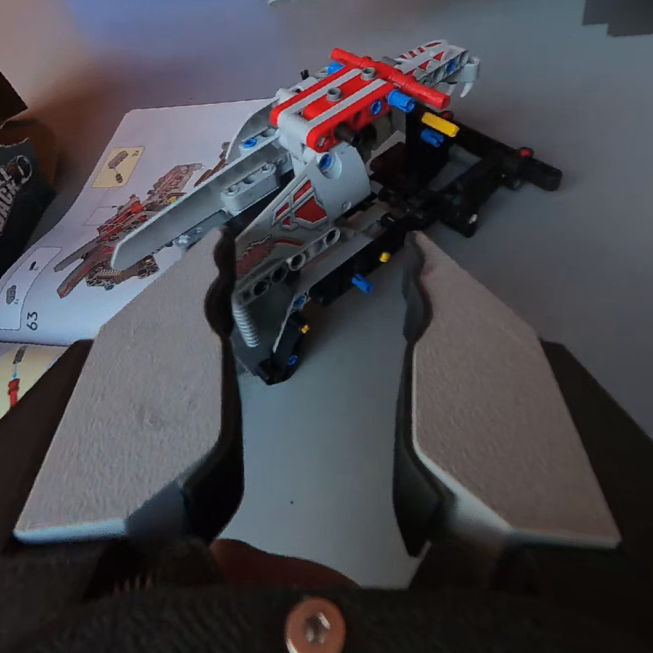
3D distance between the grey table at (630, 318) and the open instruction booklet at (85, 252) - 26.3 centimetres
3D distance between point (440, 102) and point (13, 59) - 45.6 centimetres
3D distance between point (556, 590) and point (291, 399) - 15.9 centimetres
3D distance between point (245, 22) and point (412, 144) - 26.3 centimetres
